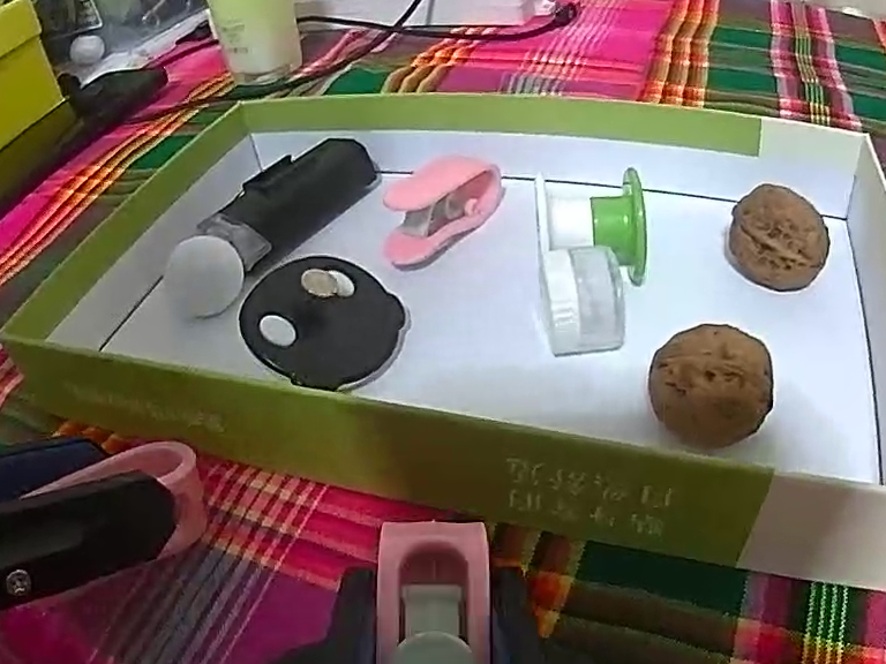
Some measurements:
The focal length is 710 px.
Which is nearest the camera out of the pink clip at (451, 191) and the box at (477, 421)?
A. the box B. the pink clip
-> A. the box
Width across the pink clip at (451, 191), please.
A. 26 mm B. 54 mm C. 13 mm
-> A. 26 mm
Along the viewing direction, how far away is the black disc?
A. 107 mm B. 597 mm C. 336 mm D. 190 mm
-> D. 190 mm
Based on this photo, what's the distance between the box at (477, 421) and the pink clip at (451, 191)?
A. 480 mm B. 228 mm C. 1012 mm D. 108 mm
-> D. 108 mm
